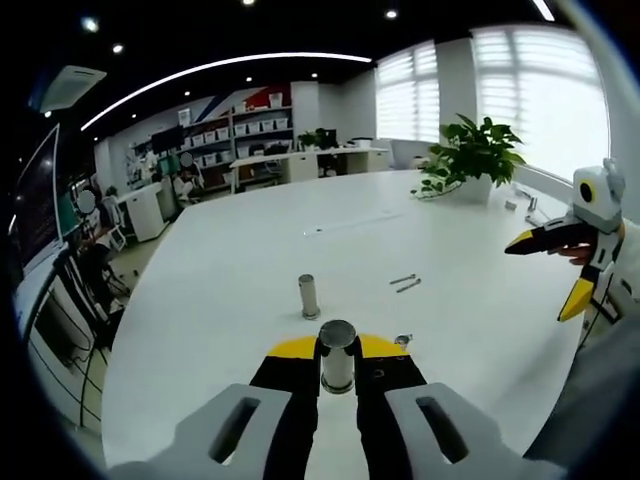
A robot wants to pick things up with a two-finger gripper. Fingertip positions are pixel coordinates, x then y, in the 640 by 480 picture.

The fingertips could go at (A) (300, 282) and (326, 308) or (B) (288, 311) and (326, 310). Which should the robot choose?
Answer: A

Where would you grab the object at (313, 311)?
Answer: [[292, 310], [324, 285]]

